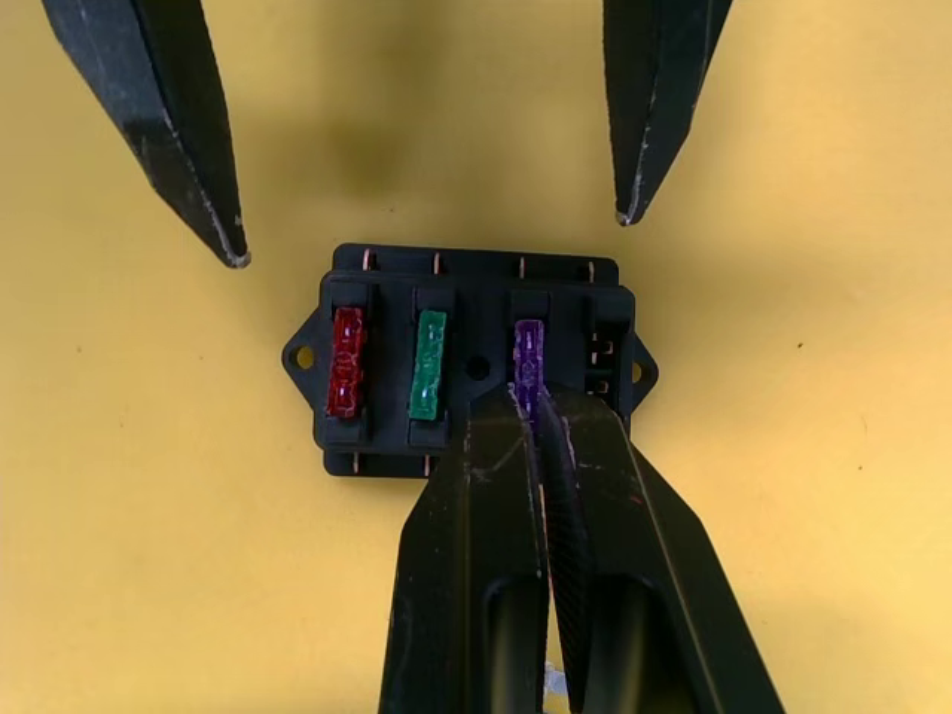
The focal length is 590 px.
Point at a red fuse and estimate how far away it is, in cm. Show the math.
Location: (345, 380)
Opposite edges: (342, 418), (350, 308)
Apparent size = sqrt((350 - 342)**2 + (418 - 308)**2) = 110 px
True size ~ 2.3 cm
Depth = focal length * true size / apparent size = 590 * 2.3 / 110 = 12.3 cm
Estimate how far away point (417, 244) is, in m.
0.139
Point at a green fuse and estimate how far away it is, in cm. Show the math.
Location: (427, 368)
Opposite edges: (422, 418), (434, 312)
Apparent size = sqrt((434 - 422)**2 + (418 - 312)**2) = 107 px
True size ~ 2.2 cm
Depth = focal length * true size / apparent size = 590 * 2.2 / 107 = 12.1 cm
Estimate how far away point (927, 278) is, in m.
0.146
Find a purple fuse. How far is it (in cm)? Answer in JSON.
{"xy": [530, 330], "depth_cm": 11.6}
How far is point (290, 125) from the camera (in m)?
0.136
